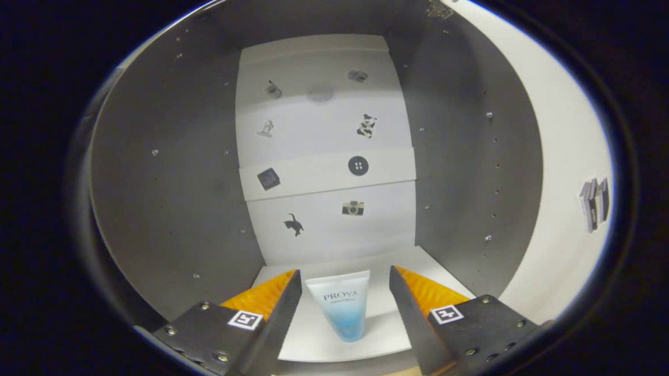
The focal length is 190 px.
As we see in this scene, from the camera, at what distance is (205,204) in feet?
0.683

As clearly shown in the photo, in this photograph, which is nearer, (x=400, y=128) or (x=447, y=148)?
(x=447, y=148)

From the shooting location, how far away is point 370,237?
14.09 inches

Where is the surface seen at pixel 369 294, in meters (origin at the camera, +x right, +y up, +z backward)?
(0.047, -0.171, -0.220)

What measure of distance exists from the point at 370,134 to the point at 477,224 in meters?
0.257

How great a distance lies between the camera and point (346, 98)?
1.088ft

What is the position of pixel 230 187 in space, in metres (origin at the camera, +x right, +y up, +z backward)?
(-0.180, 0.003, -0.289)

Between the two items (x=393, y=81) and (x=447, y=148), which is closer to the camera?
(x=447, y=148)

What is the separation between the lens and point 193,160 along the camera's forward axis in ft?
0.622

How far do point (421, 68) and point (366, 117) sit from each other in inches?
6.18

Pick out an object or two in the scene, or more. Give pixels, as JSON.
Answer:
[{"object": "tube", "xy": [343, 307]}, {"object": "cabinet", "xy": [169, 173]}]

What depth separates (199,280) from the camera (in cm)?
14.8

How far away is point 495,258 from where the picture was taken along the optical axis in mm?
135

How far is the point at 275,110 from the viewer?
328 mm

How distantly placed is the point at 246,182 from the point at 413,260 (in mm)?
355

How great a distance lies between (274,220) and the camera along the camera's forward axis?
13.64 inches

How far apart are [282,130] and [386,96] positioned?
0.736ft

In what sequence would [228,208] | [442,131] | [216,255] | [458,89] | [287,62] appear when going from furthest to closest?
[287,62], [228,208], [442,131], [216,255], [458,89]
